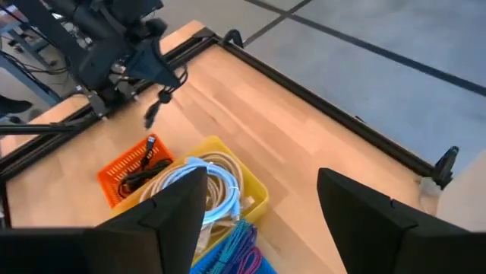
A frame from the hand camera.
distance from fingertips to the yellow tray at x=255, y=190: 0.369 m
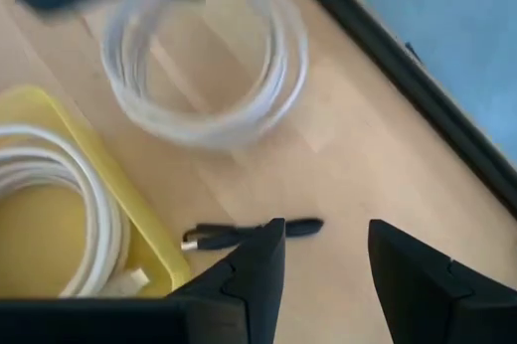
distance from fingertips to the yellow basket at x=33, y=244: 0.279 m
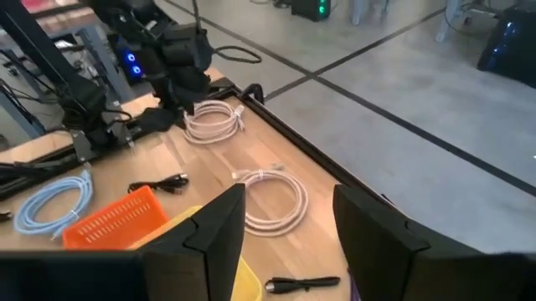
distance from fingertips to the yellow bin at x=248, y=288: 0.373 m
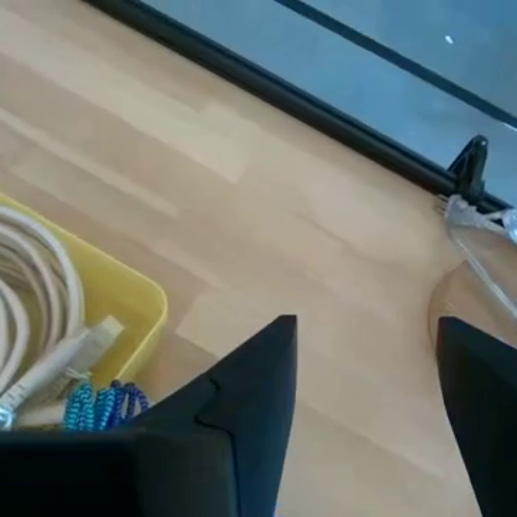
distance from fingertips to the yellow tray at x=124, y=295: 0.253 m
